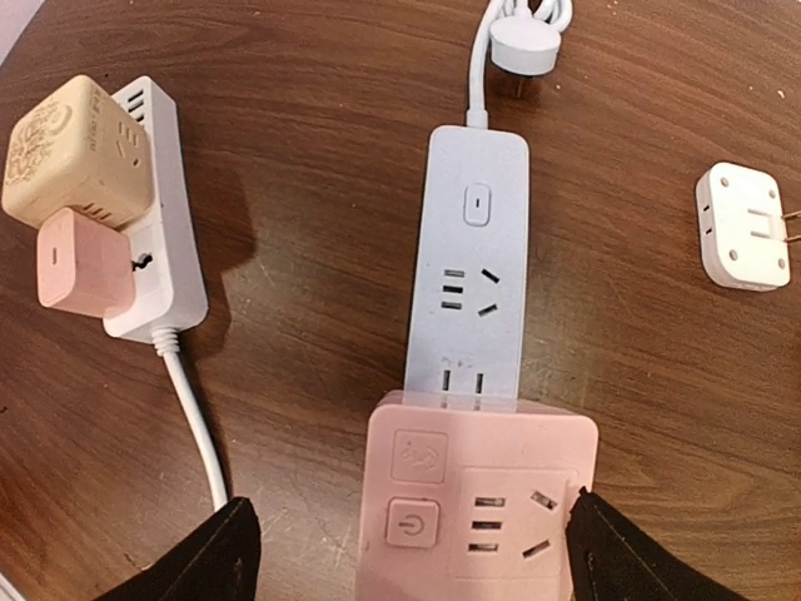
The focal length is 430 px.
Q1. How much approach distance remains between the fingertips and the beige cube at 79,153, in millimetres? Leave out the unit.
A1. 78

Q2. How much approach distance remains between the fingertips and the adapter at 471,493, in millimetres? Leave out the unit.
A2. 6

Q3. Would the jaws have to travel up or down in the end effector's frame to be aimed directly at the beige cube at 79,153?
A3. up

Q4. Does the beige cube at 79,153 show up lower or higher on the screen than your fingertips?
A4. higher

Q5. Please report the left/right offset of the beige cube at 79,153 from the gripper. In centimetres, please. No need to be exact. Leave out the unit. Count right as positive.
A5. -13

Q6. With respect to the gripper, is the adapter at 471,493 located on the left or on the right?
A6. right

